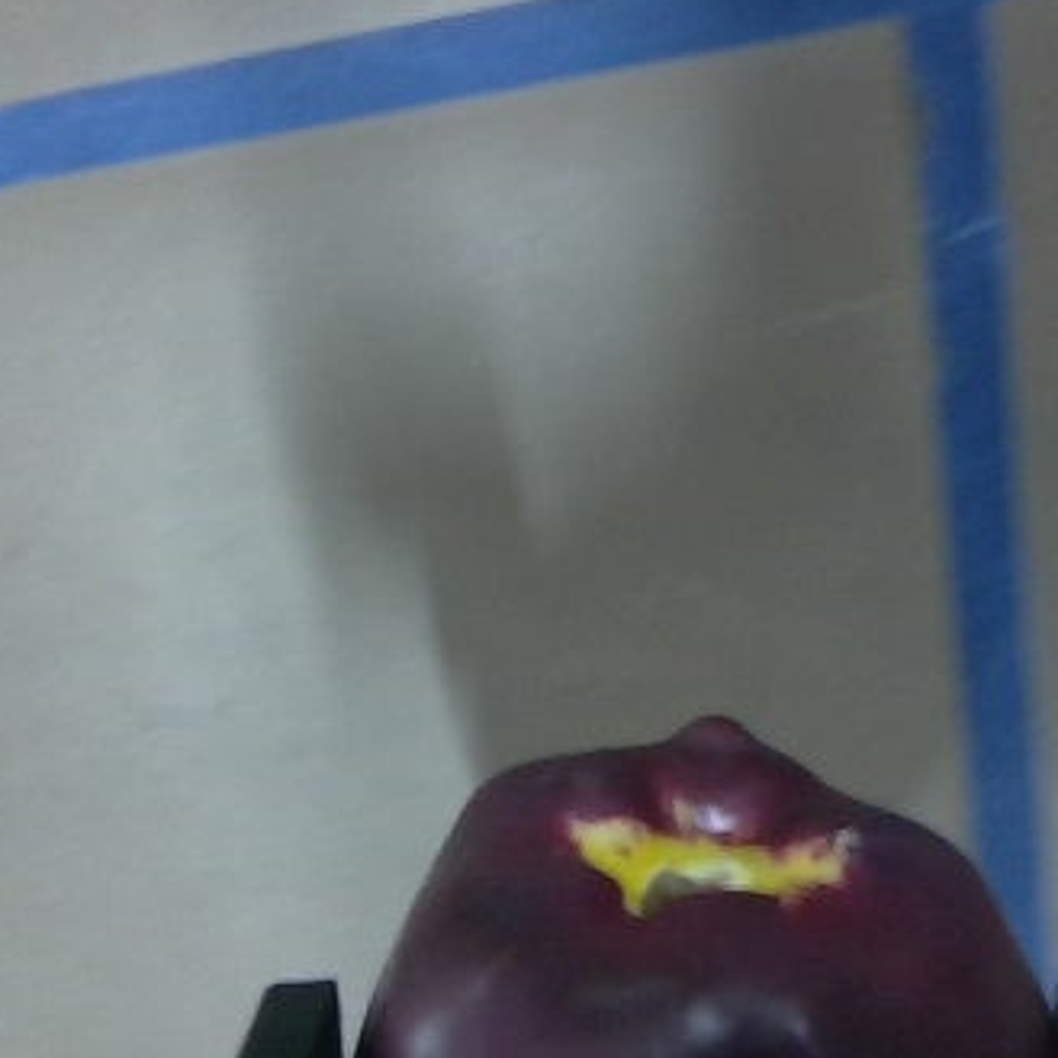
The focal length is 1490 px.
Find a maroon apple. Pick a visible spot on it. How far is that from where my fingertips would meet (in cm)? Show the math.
Where the fingertips would meet: pixel (693, 1036), depth ≈ 16.0 cm
Maroon apple: pixel (709, 1011), depth ≈ 13.3 cm
Forward = object depth - fingertip depth = 13.3 - 16.0 = -2.7 cm
Right of the fingertips ≈ -0.1 cm
Down from the fingertips ≈ -1.2 cm
Total distance = √(forward² + right² + down²) = √((-2.7)² + (-0.1)² + (-1.2)²) = 3.0 cm
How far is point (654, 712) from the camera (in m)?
0.210
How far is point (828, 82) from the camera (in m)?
0.184
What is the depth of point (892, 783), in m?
0.212
